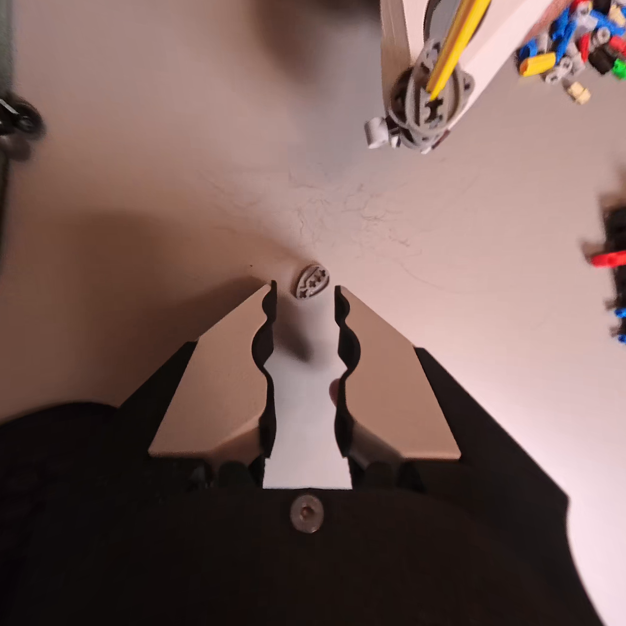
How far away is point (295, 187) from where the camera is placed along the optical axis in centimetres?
16.4

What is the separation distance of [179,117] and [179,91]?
0.014m

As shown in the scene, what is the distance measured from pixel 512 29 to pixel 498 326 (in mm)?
137

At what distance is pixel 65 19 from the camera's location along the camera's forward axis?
6.05 inches

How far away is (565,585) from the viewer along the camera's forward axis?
0.149ft

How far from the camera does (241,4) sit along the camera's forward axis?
0.159 m

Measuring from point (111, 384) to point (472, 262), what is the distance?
22.1cm

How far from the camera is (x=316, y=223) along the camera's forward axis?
0.543 ft

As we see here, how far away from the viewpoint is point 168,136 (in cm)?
15.9

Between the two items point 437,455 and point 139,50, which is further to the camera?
point 139,50

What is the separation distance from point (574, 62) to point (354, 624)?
0.268 metres

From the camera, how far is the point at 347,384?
8.0cm

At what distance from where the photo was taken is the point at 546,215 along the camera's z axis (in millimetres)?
173

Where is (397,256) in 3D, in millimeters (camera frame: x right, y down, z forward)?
(49, -33, 169)

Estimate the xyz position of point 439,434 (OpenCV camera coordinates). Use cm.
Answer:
(2.9, 2.8, 6.7)

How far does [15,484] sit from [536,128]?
0.342 m

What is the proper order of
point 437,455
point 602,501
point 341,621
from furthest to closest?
point 602,501 > point 437,455 > point 341,621

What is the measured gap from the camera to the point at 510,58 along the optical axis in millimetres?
169

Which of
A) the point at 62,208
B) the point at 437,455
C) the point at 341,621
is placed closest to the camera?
the point at 341,621

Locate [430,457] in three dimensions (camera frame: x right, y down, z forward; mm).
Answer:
(26, 32, 63)

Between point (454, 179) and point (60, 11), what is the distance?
0.779 feet

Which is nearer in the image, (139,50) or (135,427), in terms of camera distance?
(135,427)
